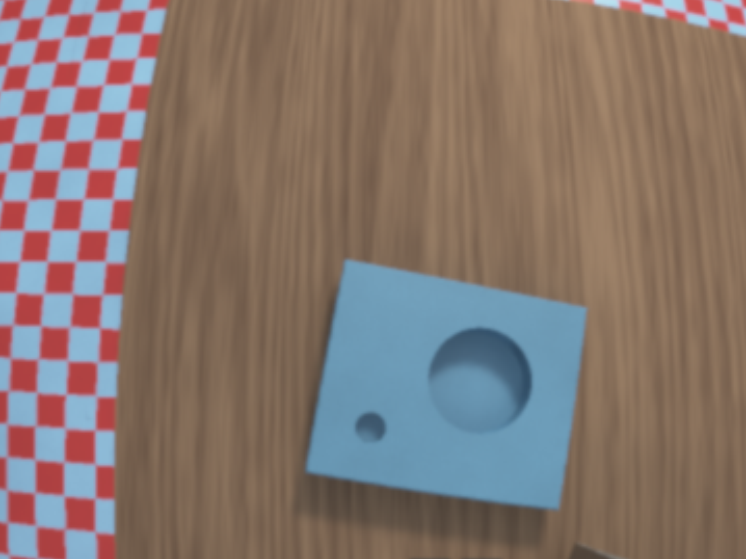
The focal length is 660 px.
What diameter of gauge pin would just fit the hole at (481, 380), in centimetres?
3.0
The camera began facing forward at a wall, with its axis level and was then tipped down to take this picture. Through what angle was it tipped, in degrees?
77
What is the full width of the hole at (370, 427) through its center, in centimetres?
0.9
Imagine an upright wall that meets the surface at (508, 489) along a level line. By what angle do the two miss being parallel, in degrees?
90
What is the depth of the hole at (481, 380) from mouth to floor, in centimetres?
0.9
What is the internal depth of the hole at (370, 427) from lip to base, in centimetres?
0.4
